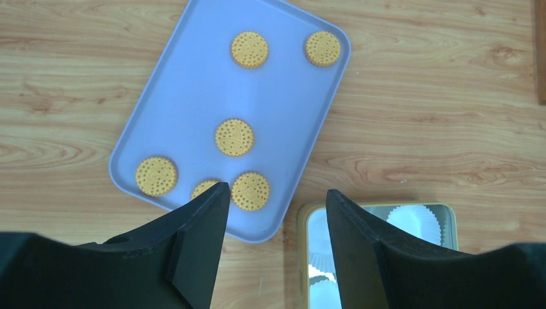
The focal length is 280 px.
Starting from the white paper cup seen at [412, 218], which way in the image do you go to reach the tray seen at [201, 91]: up or down?
Up.
Does steering the gripper right carry it away from the white paper cup? (yes/no)
No.
Which lateral direction decreases the gripper's distance from the tray seen at [201, 91]?
Left.
To bring the white paper cup to the cookie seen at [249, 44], is the motion to the right or to the left in the image?
Left.
